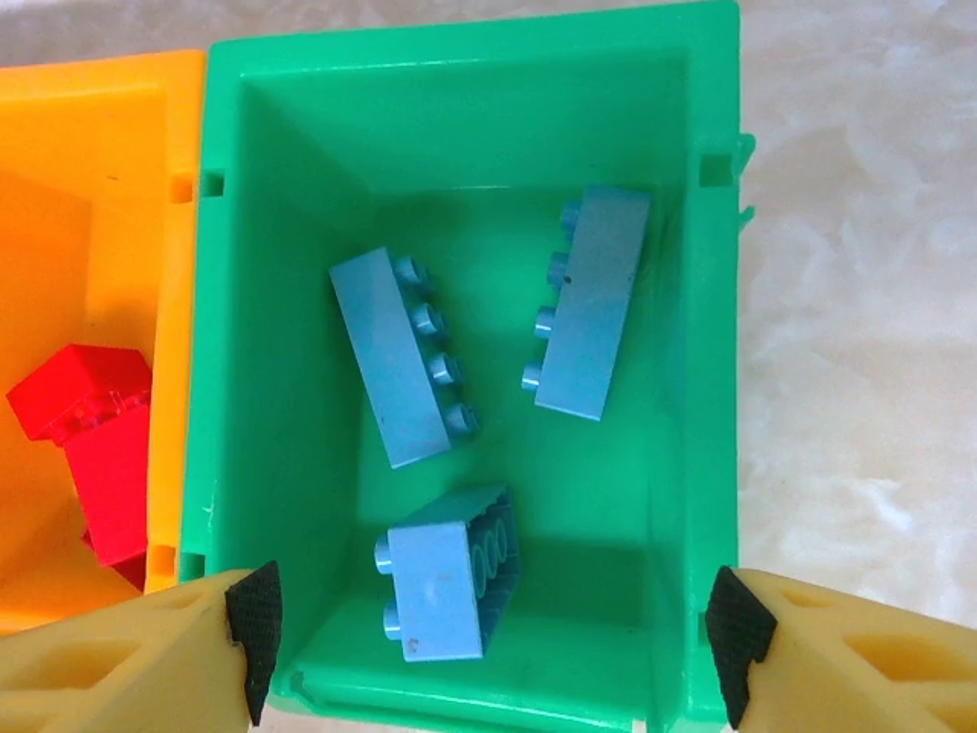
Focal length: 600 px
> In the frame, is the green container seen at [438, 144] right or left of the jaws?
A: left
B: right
A
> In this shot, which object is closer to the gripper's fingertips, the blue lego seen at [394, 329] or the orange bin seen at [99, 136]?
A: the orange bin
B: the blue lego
B
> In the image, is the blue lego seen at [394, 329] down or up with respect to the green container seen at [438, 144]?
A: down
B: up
A
